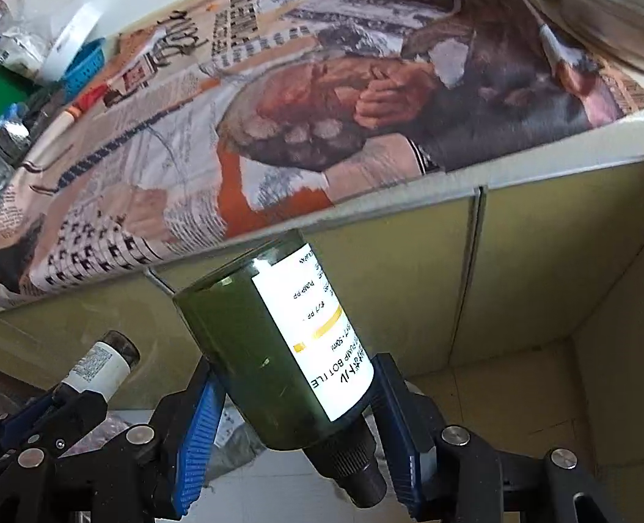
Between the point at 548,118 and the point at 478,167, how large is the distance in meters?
0.072

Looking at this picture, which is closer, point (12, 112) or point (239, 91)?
point (239, 91)

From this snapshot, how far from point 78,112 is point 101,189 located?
23.1cm

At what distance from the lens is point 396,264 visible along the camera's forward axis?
38.7 centimetres

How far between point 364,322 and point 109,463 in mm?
463

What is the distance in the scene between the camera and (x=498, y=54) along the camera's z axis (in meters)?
0.282

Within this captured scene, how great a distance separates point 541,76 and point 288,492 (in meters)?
0.951

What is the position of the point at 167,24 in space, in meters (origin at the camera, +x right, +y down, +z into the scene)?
(-0.279, -0.449, 0.562)

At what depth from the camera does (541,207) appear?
12.80 inches

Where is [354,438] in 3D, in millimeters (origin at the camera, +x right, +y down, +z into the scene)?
(10, 51, 101)

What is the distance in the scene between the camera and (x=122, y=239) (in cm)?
28.0

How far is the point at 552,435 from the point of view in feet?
2.287

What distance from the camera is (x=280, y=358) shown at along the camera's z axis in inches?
3.54

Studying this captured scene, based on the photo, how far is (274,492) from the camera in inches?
31.96

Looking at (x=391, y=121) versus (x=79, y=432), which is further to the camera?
(x=391, y=121)

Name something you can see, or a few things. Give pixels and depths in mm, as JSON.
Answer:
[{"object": "larger bottle", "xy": [286, 350], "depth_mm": 90}]

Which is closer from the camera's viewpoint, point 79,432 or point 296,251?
point 296,251

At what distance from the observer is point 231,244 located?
293mm
